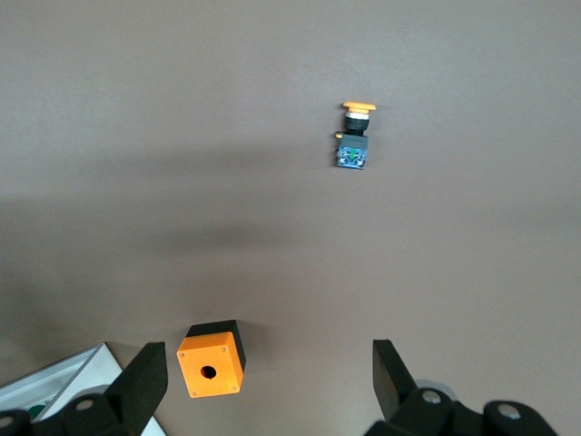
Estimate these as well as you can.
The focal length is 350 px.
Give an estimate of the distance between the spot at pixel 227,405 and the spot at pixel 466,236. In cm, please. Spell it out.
forty-five centimetres

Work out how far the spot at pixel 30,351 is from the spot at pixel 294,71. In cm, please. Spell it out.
fifty-eight centimetres

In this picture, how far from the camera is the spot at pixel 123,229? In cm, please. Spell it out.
forty-nine centimetres

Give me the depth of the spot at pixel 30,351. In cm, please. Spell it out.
fifty-five centimetres

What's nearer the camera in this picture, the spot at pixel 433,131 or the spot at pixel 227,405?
the spot at pixel 433,131

